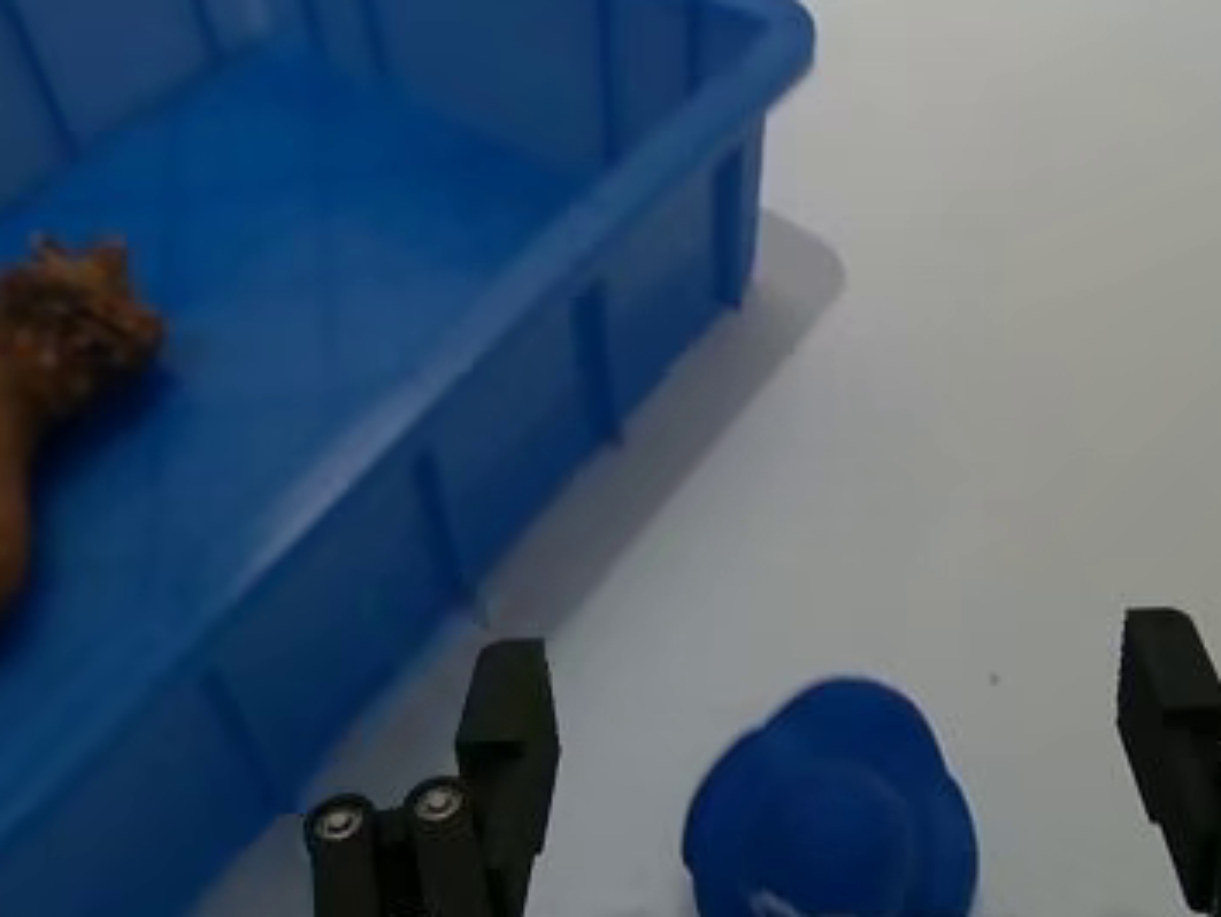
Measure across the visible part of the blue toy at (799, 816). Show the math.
Physical size ~ 4.5 cm
Opposite edges: (682, 823), (968, 807)
Size in pixels = sqrt((968 - 682)**2 + (823 - 807)**2) = 286 px
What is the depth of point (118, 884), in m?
0.194
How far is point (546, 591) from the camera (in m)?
0.262
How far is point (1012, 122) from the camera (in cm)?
36.7
